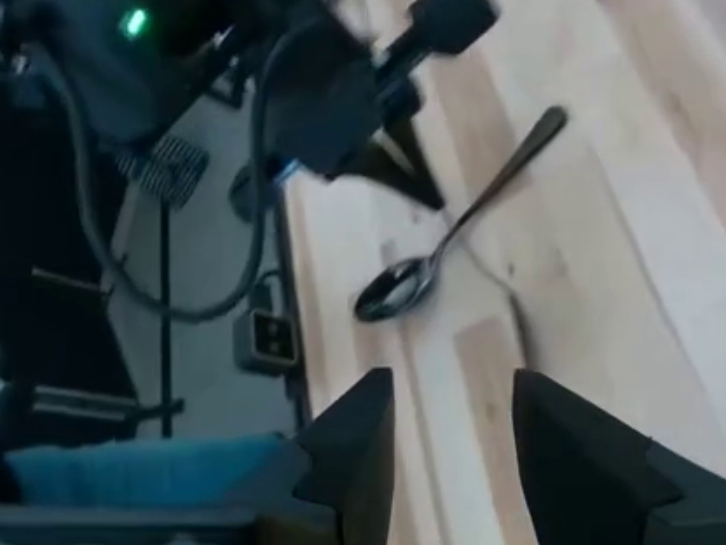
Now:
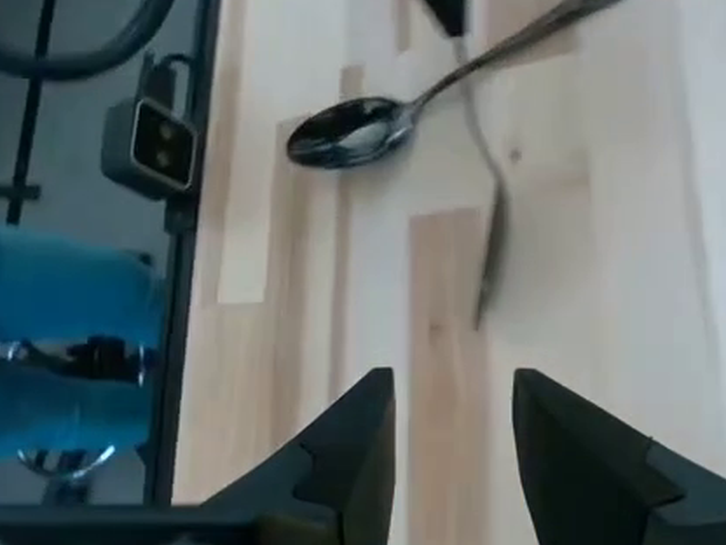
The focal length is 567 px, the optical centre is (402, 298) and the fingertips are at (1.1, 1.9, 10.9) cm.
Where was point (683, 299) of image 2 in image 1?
[655, 332]
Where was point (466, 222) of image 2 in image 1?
[493, 327]
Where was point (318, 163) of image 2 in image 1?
[381, 316]
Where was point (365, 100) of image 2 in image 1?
[399, 265]
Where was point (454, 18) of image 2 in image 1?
[433, 197]
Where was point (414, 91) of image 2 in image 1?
[433, 246]
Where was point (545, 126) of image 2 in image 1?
[526, 242]
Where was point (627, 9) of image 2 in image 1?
[557, 145]
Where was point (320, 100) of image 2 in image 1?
[371, 272]
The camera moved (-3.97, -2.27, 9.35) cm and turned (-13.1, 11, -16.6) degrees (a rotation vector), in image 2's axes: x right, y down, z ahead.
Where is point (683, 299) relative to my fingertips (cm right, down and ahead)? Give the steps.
Same point in image 1: (655, 332)
Lens distortion: small
Corrected for the turn = (655, 332) rotated by (13.1, -11, 16.6) degrees = (534, 257)
Shift in x = 534 - 683 = -149 px
Pixels from centre = 534 - 402 = 132 px
Depth = (focal length · move right - pixels from centre · move ahead) / shift = (567 · (-3.97) - 132 · 9.35) / (-149) = (-2250.99 - 1234.2) / (-149) = -3485.19 / (-149) = 23.4 cm
Right of the camera = (x - centre x) · depth / focal length = (683 - 402) · 23.4 / 567 = 11.6 cm
Down from the camera = (y - centre y) · depth / focal length = (299 - 298) · 23.4 / 567 = 0.0 cm
Offset = (right, down, depth) - fingertips = (11.6, 0.0, 23.4) - (1.1, 1.9, 10.9) = (10.5, -1.9, 12.5) cm
Between the fingers? no
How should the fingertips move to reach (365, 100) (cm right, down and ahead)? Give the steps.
Same point in image 1: (399, 265)
Lens distortion: small
Corrected for the turn = (399, 265) rotated by (13.1, -11, 16.6) degrees = (317, 115)
Shift in x = 317 - 365 = -48 px
Pixels from centre = 317 - 402 = -85 px
Depth = (focal length · move right - pixels from centre · move ahead) / shift = (567 · (-3.97) - (-85) · 9.35) / (-48) = (-2250.99 - (-794.75)) / (-48) = -1456.24 / (-48) = 30.3 cm
Right of the camera = (x - centre x) · depth / focal length = (365 - 402) · 30.3 / 567 = -2.0 cm
Down from the camera = (y - centre y) · depth / focal length = (100 - 298) · 30.3 / 567 = -10.6 cm
Offset = (right, down, depth) - fingertips = (-2.0, -10.6, 30.3) - (1.1, 1.9, 10.9) = (-3.1, -12.5, 19.4) cm
Between the fingers? no
